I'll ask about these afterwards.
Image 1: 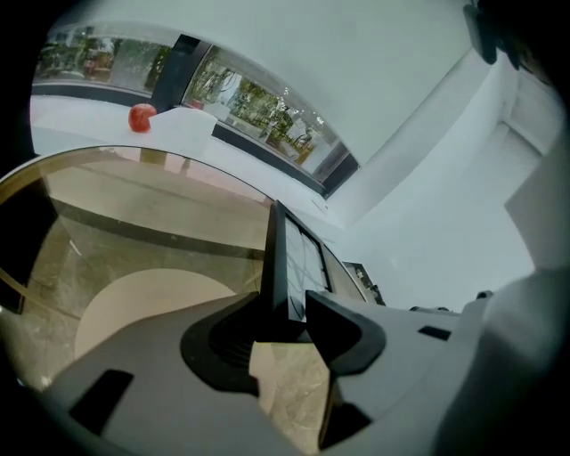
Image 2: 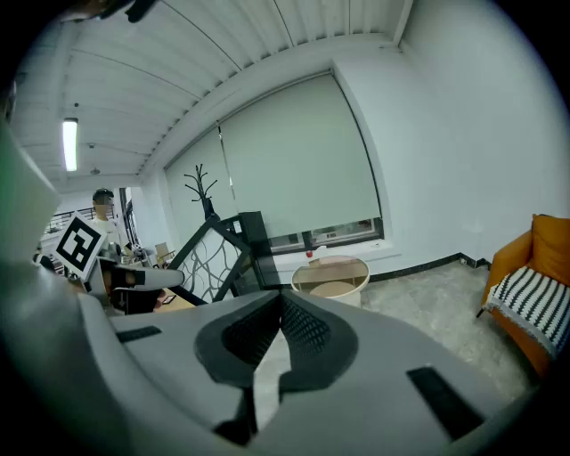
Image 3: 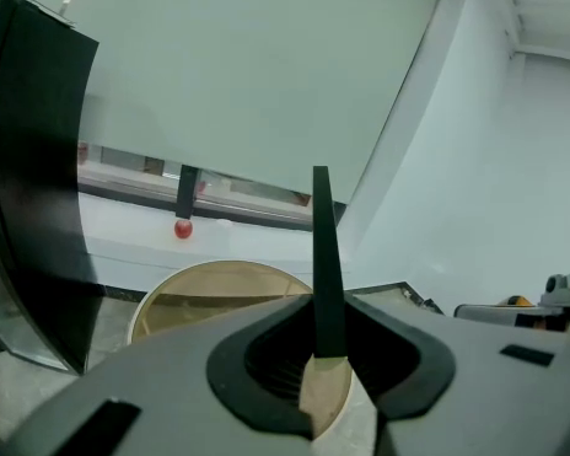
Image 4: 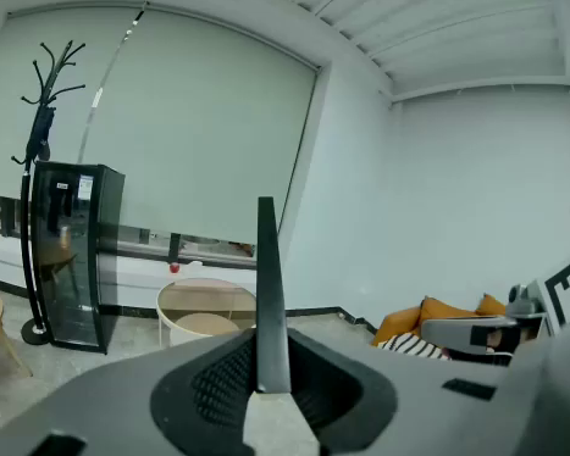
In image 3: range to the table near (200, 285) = 66.8 centimetres
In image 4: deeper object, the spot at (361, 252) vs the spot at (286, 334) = The spot at (361, 252)
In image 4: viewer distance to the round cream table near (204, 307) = 118.5 centimetres
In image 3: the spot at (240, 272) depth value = 73.2 centimetres
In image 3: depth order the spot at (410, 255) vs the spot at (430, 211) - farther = The spot at (410, 255)
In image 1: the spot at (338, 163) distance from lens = 76.2 centimetres
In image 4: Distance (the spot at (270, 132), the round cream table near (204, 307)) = 152.6 centimetres
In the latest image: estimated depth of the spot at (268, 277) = 11.8 centimetres
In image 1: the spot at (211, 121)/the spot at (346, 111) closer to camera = The spot at (211, 121)
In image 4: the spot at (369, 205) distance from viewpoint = 198.2 centimetres
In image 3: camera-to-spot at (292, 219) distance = 121.9 centimetres
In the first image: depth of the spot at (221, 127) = 42.6 centimetres
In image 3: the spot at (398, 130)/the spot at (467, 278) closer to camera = The spot at (398, 130)
